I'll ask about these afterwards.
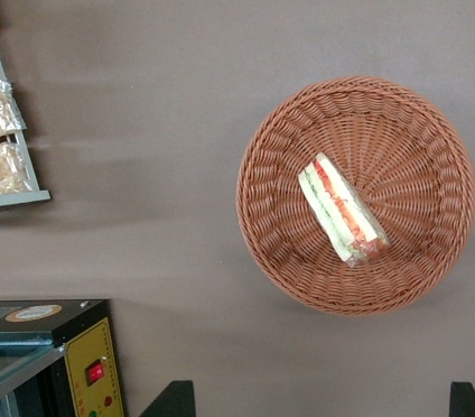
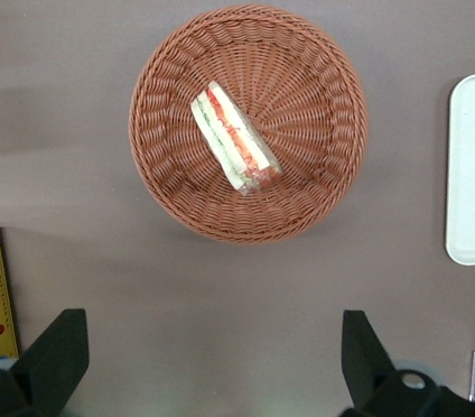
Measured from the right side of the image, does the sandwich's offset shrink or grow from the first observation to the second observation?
grow
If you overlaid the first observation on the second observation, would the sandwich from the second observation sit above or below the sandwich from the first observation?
above
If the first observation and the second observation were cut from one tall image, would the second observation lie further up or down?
down
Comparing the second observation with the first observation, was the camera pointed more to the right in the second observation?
yes
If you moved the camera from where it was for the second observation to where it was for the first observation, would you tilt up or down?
up
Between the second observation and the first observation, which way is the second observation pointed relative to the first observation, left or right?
right
